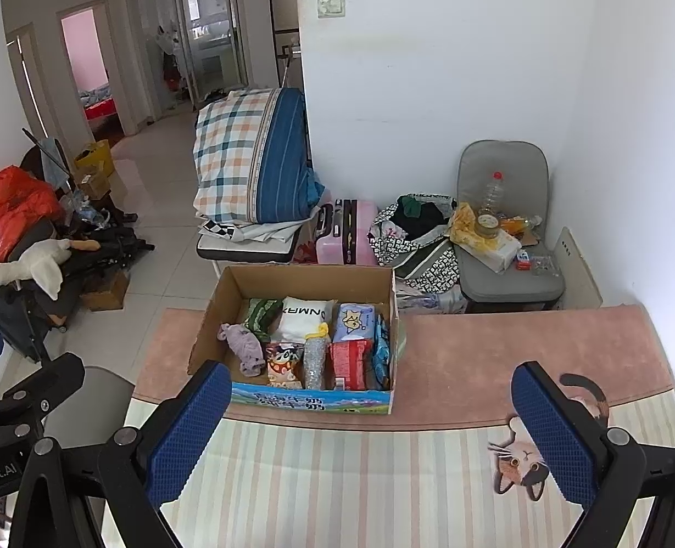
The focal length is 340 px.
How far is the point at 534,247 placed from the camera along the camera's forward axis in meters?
1.16

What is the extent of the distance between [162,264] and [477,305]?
176.4 cm

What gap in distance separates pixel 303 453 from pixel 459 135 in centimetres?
111.2

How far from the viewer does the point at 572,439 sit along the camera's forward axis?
0.06 meters

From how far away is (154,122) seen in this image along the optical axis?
3863 mm

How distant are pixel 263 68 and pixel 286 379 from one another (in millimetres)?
3748

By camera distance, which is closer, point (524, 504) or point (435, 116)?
point (524, 504)

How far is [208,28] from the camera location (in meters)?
3.15

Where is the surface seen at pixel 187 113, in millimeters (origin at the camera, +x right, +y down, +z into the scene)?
(-2058, -2118, 3856)

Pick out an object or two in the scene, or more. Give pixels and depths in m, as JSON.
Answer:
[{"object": "cardboard box", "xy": [294, 333], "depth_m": 0.605}, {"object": "grey chair", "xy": [503, 286], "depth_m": 1.056}]

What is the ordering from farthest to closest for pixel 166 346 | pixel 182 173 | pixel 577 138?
pixel 182 173 → pixel 577 138 → pixel 166 346

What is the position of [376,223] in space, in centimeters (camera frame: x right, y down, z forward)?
(14.4, -18.8, 124.5)

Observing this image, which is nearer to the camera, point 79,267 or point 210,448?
point 210,448

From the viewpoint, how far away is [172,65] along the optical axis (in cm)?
375.1

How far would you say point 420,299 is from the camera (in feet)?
3.87

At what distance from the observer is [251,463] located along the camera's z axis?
49.0 centimetres

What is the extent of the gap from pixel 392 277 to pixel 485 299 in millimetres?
617

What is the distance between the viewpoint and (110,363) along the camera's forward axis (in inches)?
56.33
